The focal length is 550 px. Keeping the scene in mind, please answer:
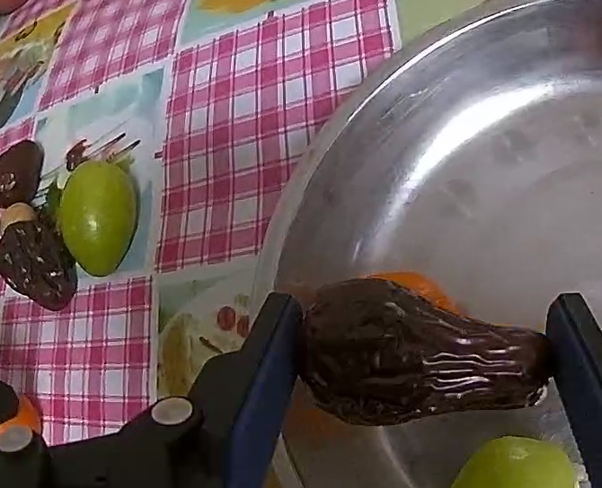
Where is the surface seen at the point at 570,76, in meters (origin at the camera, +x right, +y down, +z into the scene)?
(0.101, -0.063, 0.184)

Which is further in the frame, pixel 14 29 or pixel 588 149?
pixel 14 29

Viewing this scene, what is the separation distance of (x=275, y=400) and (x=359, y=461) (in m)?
0.08

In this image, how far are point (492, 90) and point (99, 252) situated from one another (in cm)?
18.4

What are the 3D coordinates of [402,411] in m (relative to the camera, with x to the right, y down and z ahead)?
(0.020, 0.035, 0.109)

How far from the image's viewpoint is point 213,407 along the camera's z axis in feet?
0.30

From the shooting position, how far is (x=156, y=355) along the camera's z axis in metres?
0.23

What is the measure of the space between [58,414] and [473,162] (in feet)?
0.74

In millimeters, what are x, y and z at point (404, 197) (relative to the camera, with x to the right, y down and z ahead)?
(38, -17, 201)

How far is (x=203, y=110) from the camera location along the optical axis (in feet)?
0.87

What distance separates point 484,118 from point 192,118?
0.472 feet

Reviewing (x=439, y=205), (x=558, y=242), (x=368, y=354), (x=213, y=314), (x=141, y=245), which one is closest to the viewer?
(x=368, y=354)

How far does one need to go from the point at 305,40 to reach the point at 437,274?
131 mm

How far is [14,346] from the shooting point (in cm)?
27.8

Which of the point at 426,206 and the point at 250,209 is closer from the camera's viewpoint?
the point at 426,206

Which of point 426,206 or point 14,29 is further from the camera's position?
point 14,29

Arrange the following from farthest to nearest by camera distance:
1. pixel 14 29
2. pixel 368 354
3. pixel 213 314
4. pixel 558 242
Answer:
pixel 14 29 → pixel 213 314 → pixel 558 242 → pixel 368 354

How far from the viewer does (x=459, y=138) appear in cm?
19.9

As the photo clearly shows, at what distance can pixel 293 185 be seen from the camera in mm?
191

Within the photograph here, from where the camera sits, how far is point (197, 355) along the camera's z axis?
0.736 feet

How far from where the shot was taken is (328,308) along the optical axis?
0.381 ft

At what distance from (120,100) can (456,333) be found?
25.7 centimetres

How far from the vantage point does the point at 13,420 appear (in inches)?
8.86
